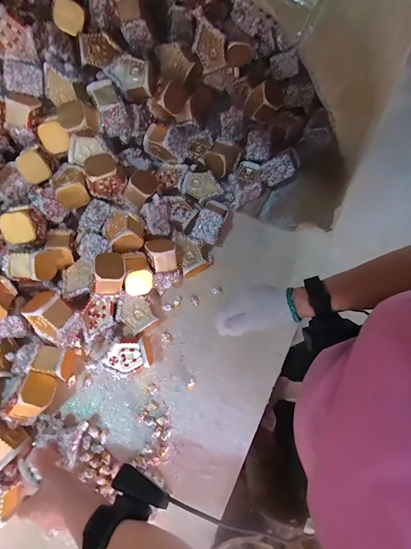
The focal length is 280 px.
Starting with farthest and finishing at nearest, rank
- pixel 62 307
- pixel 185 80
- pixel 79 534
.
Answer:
pixel 185 80 → pixel 62 307 → pixel 79 534

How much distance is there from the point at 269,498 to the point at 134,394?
350 mm

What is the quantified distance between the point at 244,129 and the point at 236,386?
55.7 cm

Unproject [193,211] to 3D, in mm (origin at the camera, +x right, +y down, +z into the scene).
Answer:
(-24, -127, 573)

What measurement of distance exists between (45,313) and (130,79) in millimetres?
454

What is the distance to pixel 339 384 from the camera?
0.330m

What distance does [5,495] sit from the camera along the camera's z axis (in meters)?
0.423

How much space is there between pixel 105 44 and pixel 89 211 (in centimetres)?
32.9

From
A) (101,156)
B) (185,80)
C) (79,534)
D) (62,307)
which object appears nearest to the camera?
(79,534)

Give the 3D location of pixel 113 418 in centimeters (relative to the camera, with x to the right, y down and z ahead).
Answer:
(-16.0, 25.1, 49.4)

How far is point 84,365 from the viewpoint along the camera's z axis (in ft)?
1.702

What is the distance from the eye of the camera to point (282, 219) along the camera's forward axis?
60.7 cm

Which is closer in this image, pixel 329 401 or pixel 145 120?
pixel 329 401

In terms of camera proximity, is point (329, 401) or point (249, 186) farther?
point (249, 186)

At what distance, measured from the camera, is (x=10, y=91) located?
1.715 ft

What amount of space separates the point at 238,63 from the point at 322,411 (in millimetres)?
717

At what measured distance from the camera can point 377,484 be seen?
0.213 meters

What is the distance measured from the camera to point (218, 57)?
1.922 feet

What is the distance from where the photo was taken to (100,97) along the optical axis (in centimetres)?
52.3

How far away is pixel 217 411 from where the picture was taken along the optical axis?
1.650 ft

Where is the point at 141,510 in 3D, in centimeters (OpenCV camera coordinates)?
(-7.9, 29.2, 35.1)

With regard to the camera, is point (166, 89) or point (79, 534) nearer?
point (79, 534)

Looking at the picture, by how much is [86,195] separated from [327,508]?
55.4 centimetres
